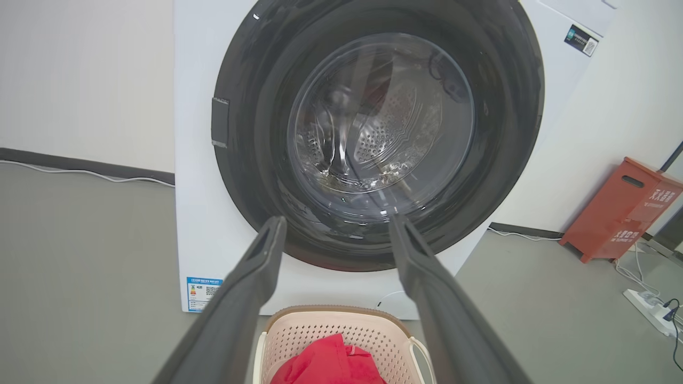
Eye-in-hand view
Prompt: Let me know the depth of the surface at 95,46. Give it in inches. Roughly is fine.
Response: Estimated at 28 inches.

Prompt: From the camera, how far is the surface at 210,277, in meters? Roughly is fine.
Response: It's roughly 0.48 meters from the lens.

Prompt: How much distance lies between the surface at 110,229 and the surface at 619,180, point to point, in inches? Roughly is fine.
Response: Just about 68 inches.

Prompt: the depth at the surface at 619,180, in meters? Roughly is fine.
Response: I'd estimate 0.97 meters.

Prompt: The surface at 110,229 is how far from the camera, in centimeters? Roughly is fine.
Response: It's roughly 65 centimeters from the lens.

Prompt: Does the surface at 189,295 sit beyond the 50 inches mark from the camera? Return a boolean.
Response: false

